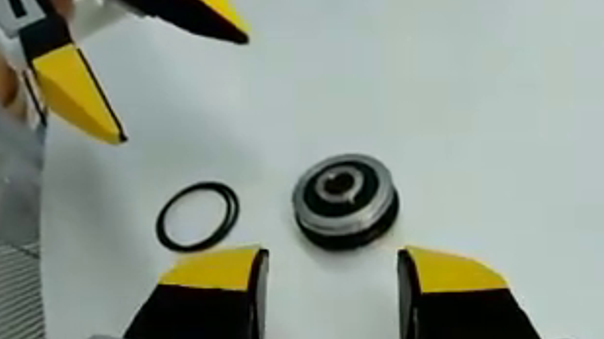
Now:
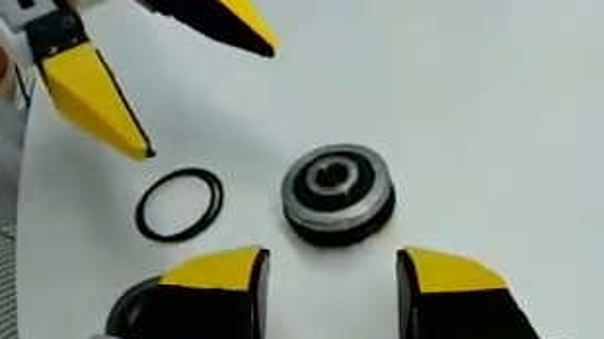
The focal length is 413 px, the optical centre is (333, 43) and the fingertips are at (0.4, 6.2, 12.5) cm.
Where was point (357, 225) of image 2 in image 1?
[363, 229]
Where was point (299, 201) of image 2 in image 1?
[309, 208]
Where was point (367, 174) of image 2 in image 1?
[371, 181]
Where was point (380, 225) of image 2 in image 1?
[385, 228]
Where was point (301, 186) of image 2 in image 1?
[310, 194]
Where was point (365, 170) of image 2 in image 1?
[370, 178]
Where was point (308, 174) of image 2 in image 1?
[317, 183]
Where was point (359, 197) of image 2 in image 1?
[364, 203]
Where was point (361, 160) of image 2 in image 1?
[366, 169]
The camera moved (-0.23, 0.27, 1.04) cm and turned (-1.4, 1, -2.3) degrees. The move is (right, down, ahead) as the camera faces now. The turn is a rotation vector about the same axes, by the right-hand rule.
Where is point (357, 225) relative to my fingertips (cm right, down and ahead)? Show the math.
In image 1: (363, 229)
Lens distortion: too large to triangulate
Depth ≈ 13.4 cm
Right of the camera ≈ 0.8 cm
Down from the camera ≈ 6.3 cm
Offset = (right, down, depth) - fingertips = (0.8, 6.3, 13.4) - (0.4, 6.2, 12.5) = (0.4, 0.1, 0.9) cm
Between the fingers? maybe
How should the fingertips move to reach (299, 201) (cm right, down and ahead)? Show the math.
In image 1: (309, 208)
Lens distortion: small
Corrected for the turn = (309, 208) rotated by (1.4, -1, 2.3) degrees = (296, 195)
Shift in y = 195 - 201 = -6 px, too small to triangulate
Depth ≈ 14.4 cm
Right of the camera ≈ -1.3 cm
Down from the camera ≈ 5.8 cm
Offset = (right, down, depth) - fingertips = (-1.3, 5.8, 14.4) - (0.4, 6.2, 12.5) = (-1.7, -0.4, 1.9) cm
Between the fingers? no
